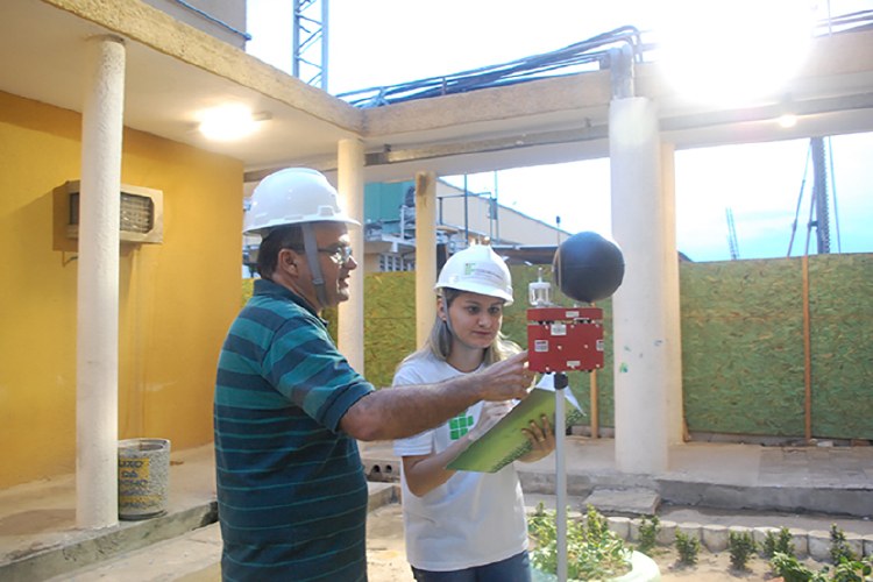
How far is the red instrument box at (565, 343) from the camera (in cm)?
176.5
